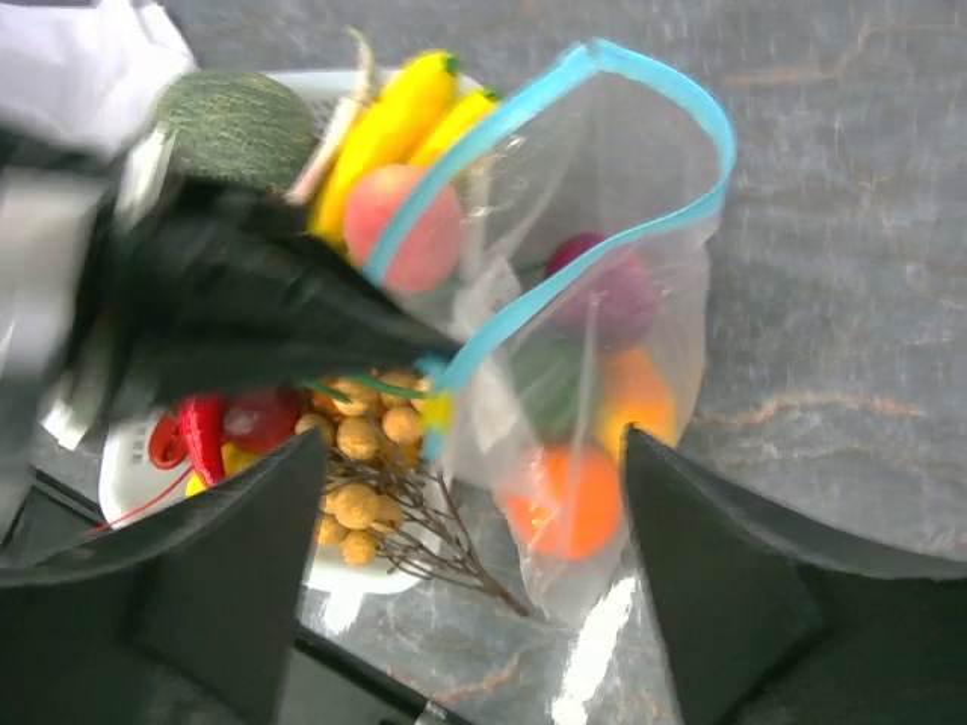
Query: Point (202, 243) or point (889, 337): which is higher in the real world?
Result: point (202, 243)
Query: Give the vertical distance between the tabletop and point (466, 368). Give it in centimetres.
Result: 25.8
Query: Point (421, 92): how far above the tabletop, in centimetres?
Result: 16.3
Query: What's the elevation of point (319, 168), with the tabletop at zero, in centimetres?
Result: 13.5
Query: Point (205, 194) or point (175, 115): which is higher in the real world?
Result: point (205, 194)
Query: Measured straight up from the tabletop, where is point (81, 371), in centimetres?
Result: 34.0
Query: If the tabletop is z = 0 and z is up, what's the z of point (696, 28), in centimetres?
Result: 0.0
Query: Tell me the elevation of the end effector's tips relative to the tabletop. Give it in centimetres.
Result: 31.6
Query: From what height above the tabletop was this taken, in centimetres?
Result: 46.2
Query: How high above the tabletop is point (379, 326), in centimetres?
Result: 27.5
